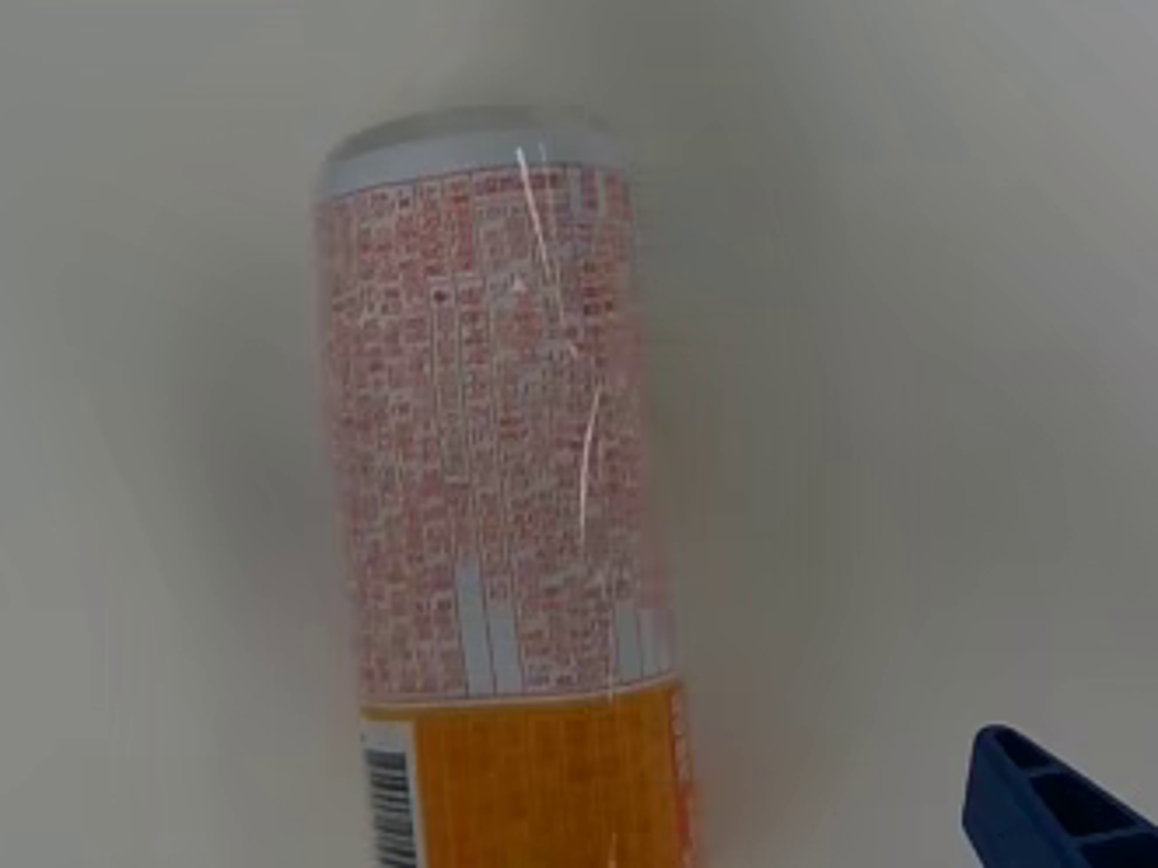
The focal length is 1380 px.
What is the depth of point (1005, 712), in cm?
21.8
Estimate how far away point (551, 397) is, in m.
0.20
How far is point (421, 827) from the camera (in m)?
0.20
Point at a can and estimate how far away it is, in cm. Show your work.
Position in the image: (509, 561)
Edge pixels: (352, 583), (658, 549)
Apparent size = √((658 - 352)² + (583 - 549)²) = 308 px
Real size ≈ 4.6 cm
Distance from the camera = focal length · real size / apparent size = 1380 · 4.6 / 308 = 20.6 cm
